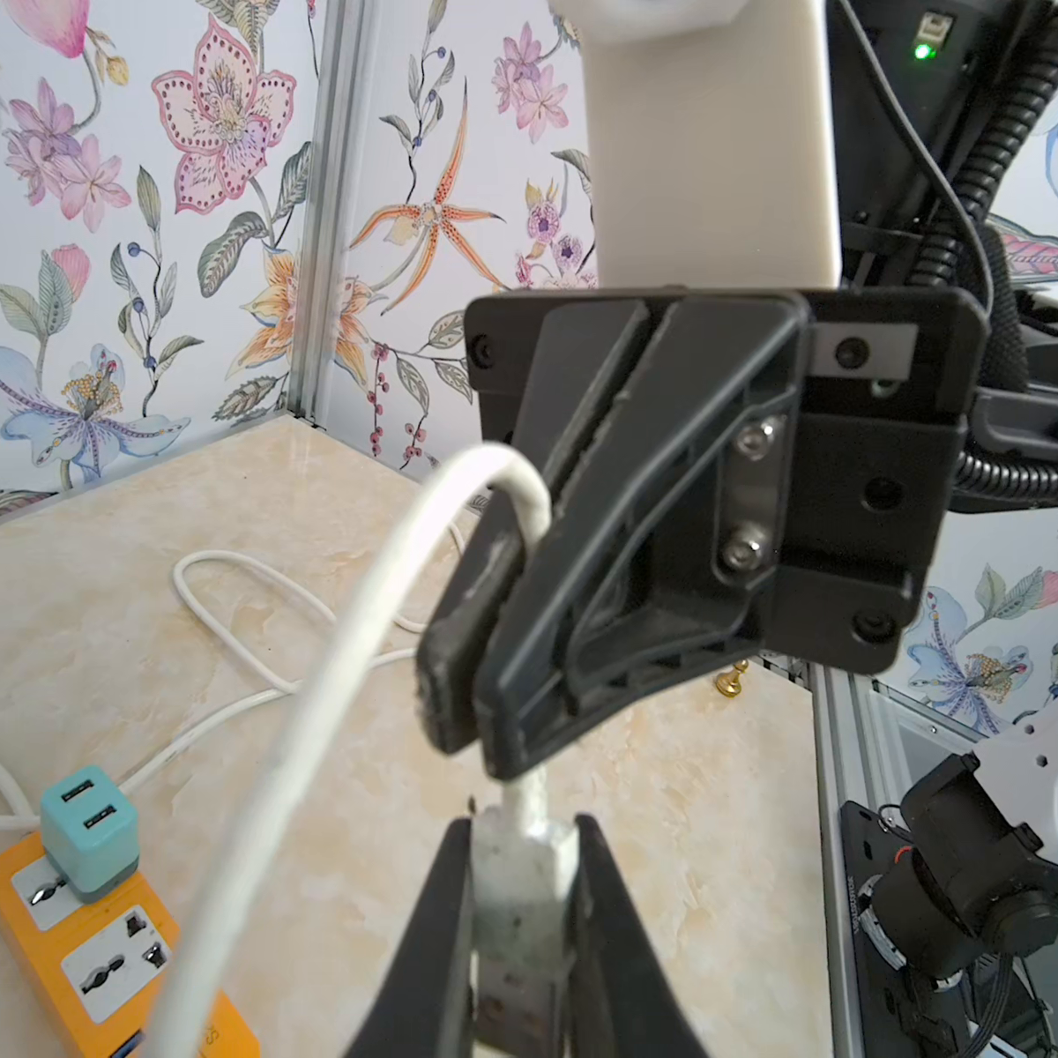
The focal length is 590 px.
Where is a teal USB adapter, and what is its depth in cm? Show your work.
Position in the image: (90, 830)
Opposite edges: (51, 786), (127, 878)
Apparent size = √((127 - 51)² + (878 - 786)²) = 119 px
Physical size ≈ 5.6 cm
Distance from the camera = focal length · physical size / apparent size = 590 · 5.6 / 119 = 27.8 cm
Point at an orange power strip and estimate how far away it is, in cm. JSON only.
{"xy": [98, 970], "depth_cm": 27.0}
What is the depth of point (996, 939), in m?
0.357
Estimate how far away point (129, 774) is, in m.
0.368
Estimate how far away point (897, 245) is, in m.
0.150
